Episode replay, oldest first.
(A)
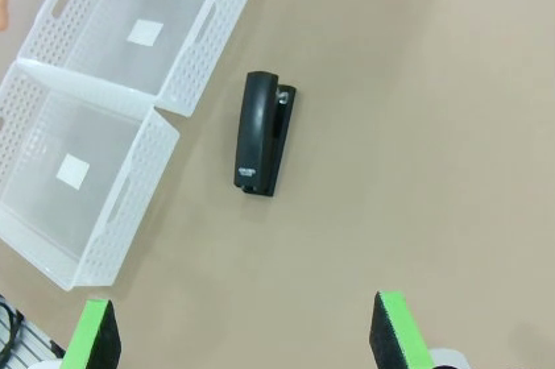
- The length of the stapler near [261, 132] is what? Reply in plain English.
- The physical length of the stapler near [261, 132] comes to roughly 11.4 centimetres.
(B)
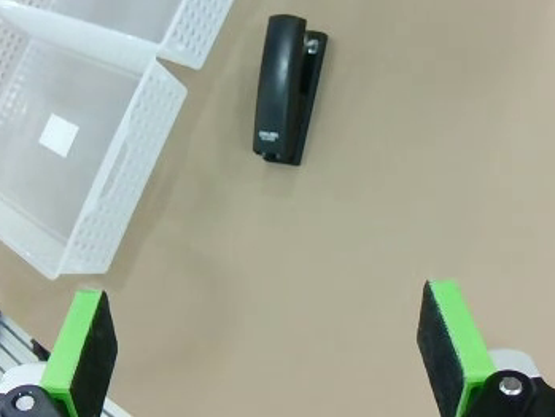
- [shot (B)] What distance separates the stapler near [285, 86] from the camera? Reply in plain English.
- The estimated depth of the stapler near [285, 86] from the camera is 44.7 centimetres.
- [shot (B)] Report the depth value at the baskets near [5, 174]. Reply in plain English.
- In camera coordinates, the baskets near [5, 174] has a depth of 62.7 centimetres.
